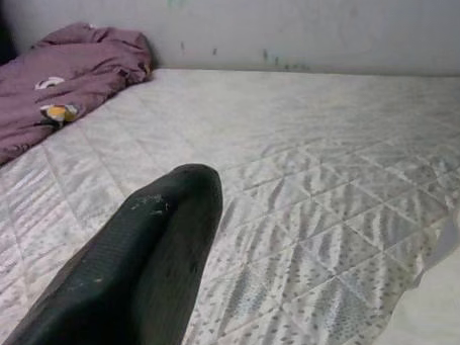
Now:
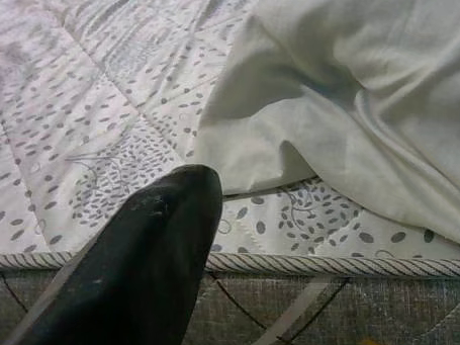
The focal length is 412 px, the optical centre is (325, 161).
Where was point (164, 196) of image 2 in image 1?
on the gripper
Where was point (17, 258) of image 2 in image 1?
out of view
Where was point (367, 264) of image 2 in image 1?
out of view
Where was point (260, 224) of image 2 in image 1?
out of view
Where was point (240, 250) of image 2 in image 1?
out of view
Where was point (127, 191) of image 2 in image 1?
out of view
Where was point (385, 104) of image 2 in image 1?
out of view
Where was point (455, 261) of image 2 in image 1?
out of view
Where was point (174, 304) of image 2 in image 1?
on the gripper
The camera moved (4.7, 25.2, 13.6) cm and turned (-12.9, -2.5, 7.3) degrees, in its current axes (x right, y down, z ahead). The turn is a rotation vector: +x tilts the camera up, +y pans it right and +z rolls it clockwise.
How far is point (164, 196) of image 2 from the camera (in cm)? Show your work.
Match in image 1: it moves with the camera, so can't triangulate
Depth ≈ 7.6 cm
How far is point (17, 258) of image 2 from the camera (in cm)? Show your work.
Match in image 1: out of view, so can't triangulate
Depth ≈ 24.7 cm
